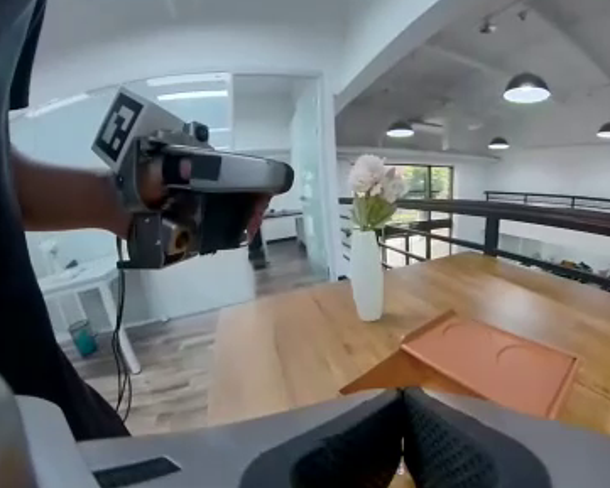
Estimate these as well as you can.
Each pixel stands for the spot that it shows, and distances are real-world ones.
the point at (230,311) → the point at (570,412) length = 0.85 metres.
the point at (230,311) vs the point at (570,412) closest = The point at (570,412).
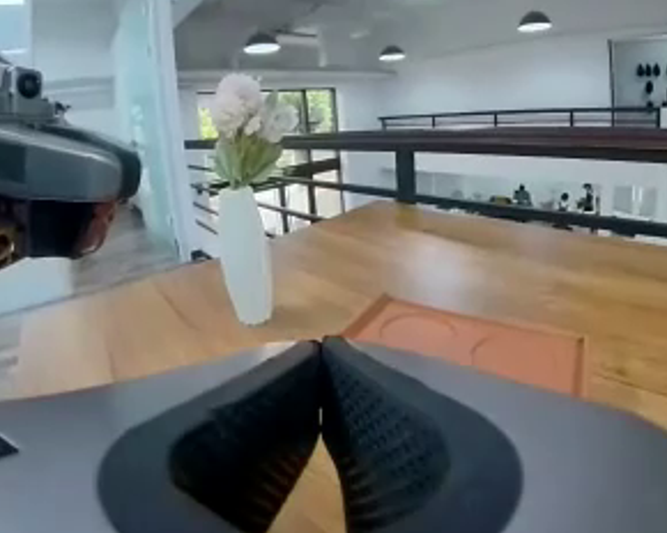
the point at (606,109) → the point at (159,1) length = 6.87 metres.
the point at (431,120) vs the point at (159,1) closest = The point at (159,1).
